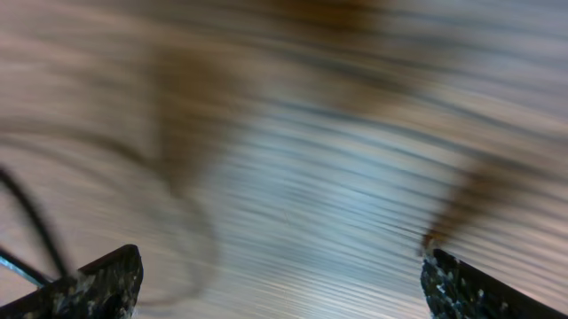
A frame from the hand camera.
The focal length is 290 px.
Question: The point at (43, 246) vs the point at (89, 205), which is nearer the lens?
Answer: point at (89, 205)

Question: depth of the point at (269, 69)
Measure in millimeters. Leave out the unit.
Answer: 73

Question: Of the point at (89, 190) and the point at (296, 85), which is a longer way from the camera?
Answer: point at (89, 190)

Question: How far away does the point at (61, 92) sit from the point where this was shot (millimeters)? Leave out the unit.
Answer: 90

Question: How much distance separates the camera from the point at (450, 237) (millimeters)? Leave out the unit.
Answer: 93

